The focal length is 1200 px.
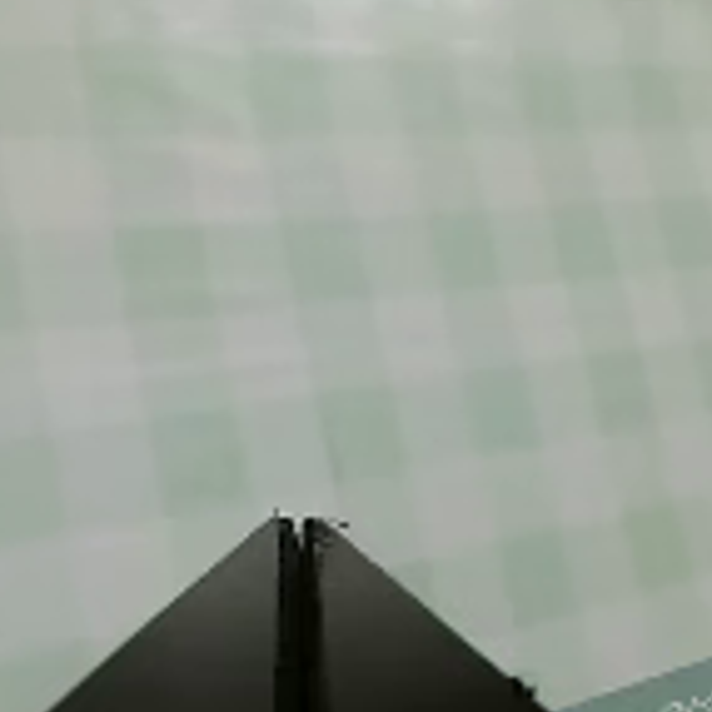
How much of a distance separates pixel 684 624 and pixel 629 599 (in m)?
0.035

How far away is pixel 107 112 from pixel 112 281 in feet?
0.237

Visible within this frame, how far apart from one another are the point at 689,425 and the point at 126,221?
301 mm

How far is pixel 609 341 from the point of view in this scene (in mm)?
591

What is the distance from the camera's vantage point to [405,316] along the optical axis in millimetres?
532

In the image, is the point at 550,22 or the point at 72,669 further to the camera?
the point at 550,22

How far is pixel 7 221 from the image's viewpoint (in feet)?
1.468

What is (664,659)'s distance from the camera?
55.7cm

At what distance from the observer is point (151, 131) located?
0.490m

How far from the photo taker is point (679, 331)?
0.618 meters

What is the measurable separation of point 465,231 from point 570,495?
0.432 ft

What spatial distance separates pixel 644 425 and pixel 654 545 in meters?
0.058

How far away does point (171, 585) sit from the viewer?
44.2 centimetres

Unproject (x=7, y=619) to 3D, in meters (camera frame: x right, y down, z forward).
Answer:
(-0.120, 0.091, 0.408)

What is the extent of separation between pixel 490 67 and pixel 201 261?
0.201 metres

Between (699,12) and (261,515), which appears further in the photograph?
(699,12)

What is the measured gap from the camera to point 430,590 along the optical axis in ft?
1.644

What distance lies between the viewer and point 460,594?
508 mm

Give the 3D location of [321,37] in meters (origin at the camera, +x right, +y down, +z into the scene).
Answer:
(-0.016, -0.146, 0.548)

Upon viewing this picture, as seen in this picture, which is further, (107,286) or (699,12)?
(699,12)

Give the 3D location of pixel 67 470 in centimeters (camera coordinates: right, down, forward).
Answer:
(-10.6, 4.2, 43.4)
